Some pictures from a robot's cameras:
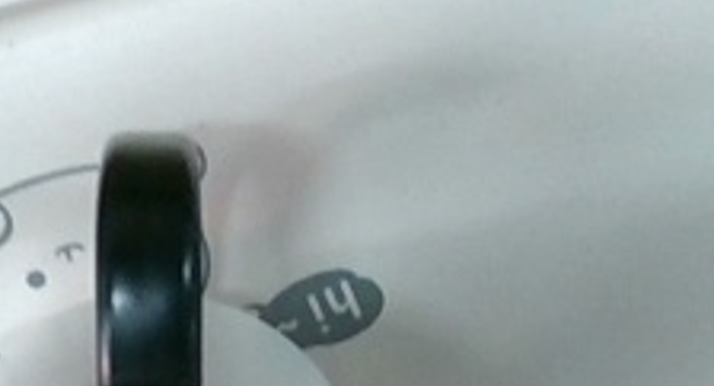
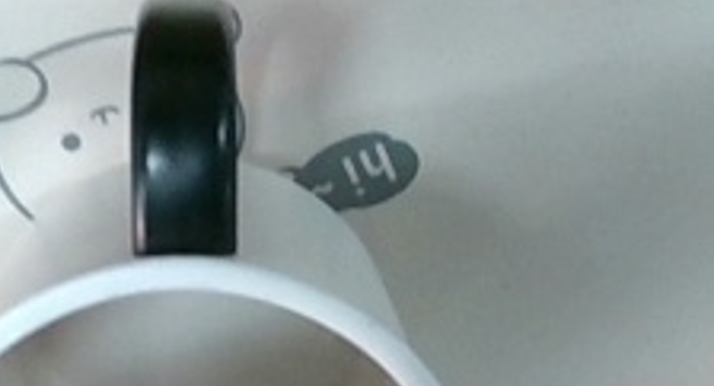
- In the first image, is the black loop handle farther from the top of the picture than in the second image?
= yes
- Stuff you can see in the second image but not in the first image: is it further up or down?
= down
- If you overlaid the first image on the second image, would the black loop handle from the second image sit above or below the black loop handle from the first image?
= above
